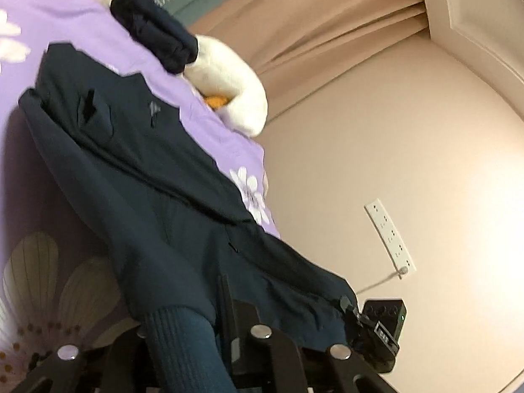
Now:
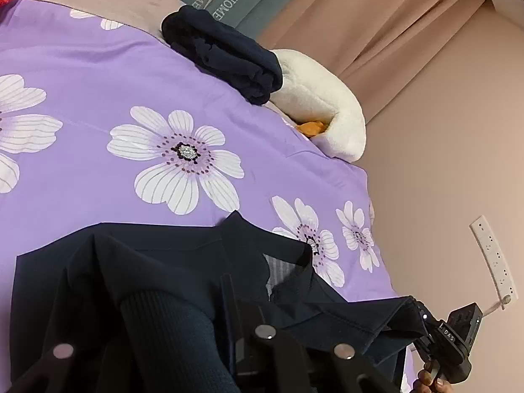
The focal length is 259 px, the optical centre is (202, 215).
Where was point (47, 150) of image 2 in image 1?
[19, 64]
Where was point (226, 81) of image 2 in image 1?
[151, 51]
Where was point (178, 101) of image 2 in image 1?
[112, 58]
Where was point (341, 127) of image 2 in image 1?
[242, 104]
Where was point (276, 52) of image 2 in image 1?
[198, 36]
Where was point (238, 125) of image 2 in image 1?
[154, 86]
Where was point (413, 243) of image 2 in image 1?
[308, 219]
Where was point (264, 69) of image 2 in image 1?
[184, 45]
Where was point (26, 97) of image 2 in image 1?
[7, 28]
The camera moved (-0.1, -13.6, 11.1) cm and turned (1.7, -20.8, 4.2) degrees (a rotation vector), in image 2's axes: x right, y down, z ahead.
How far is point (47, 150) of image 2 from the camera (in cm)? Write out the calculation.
Match in image 1: (19, 64)
Lens distortion: too large to triangulate
Depth by eye ≈ 26.2 cm
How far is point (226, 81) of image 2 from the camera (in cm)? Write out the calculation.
Match in image 1: (151, 51)
Lens distortion: too large to triangulate
Depth by eye ≈ 55.7 cm
